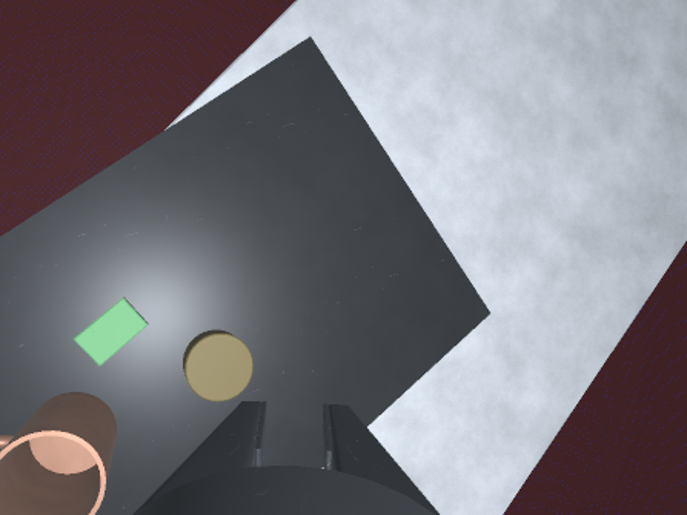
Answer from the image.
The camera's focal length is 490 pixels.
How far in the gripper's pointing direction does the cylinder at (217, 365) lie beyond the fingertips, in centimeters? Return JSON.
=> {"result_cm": 22.7}
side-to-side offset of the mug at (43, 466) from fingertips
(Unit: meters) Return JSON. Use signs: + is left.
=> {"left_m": 0.203}
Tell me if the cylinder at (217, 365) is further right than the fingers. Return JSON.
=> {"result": false}
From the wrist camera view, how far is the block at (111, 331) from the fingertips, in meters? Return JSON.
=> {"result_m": 0.284}
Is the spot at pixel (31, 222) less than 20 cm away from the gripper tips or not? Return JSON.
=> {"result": false}
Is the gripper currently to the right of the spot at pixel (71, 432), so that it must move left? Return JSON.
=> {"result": true}
